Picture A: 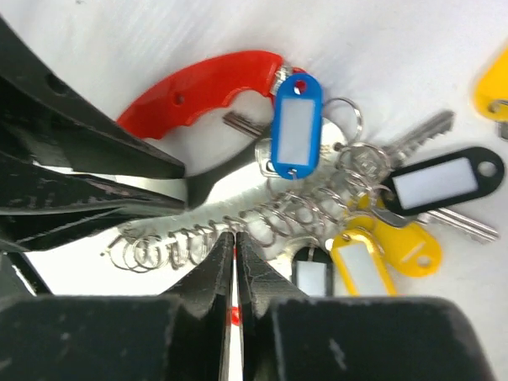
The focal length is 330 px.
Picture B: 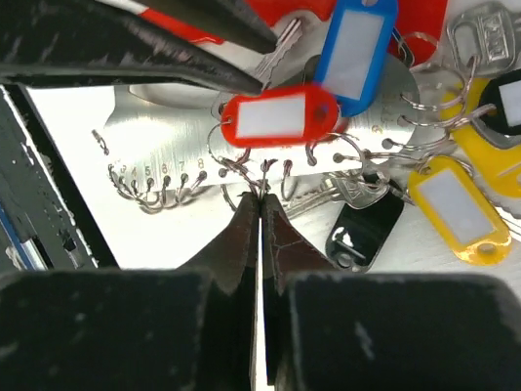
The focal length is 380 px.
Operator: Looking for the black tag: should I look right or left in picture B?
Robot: Right
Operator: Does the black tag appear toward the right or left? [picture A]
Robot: Right
